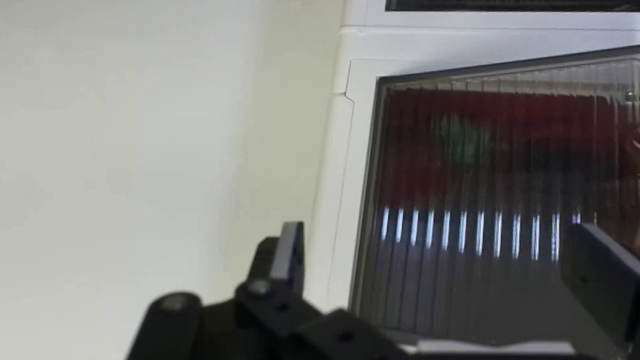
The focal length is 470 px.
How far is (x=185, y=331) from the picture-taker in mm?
100

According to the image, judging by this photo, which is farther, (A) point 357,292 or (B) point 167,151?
(B) point 167,151

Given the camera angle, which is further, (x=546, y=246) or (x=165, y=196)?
(x=165, y=196)

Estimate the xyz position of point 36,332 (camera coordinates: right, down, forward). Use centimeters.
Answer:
(-36.7, 19.8, 63.0)

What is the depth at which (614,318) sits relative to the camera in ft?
0.423

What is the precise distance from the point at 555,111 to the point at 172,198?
47.4 centimetres

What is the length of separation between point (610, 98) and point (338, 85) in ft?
0.685

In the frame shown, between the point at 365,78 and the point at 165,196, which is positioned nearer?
the point at 365,78

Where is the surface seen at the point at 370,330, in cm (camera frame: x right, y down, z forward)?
(1.0, 3.0, 9.3)

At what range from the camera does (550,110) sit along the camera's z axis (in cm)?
35.7

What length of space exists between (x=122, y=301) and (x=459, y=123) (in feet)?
1.571

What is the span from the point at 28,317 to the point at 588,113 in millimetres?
692

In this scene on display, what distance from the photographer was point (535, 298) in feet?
1.043

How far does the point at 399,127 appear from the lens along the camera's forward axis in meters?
0.378

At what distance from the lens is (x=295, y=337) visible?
0.310 feet

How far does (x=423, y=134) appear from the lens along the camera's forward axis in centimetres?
37.3

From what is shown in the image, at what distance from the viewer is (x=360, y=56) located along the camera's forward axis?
1.295ft

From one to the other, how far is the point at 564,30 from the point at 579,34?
0.012 meters

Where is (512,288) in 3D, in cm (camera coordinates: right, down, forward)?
(13.5, 7.6, 32.4)

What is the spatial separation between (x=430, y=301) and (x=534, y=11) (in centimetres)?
24.7

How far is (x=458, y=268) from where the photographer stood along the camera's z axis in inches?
13.27
